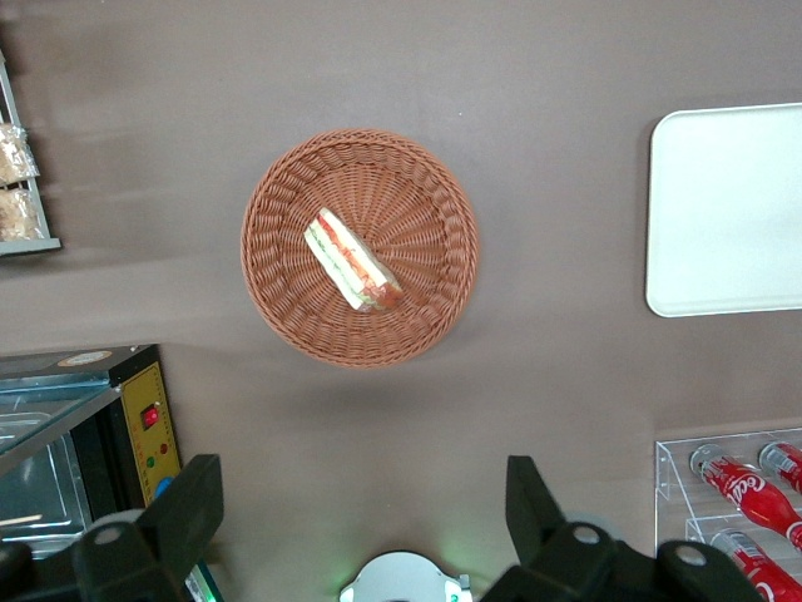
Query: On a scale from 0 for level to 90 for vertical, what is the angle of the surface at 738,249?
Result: 0 deg
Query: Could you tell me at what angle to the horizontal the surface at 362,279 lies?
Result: 40 deg
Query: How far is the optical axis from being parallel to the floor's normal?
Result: 11 deg
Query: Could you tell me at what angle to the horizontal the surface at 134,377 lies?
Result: 88 deg
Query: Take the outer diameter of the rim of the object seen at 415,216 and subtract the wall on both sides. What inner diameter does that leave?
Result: 0.273 metres
